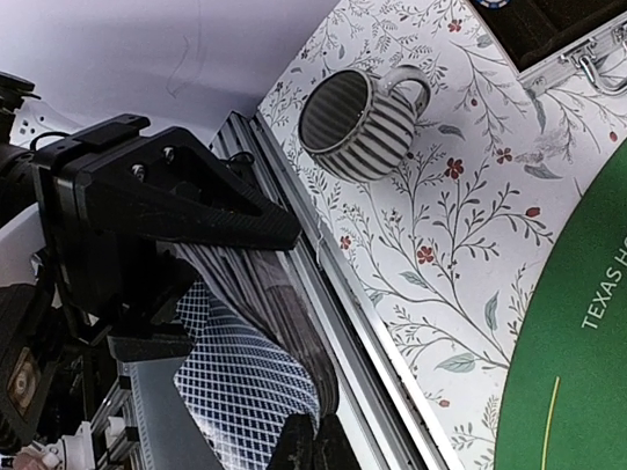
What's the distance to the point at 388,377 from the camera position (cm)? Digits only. 33
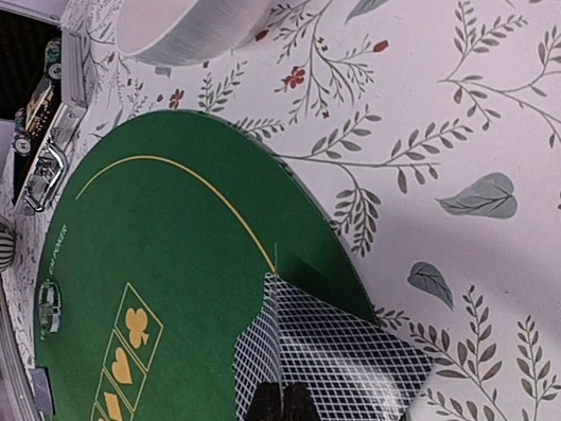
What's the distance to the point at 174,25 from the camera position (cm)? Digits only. 15
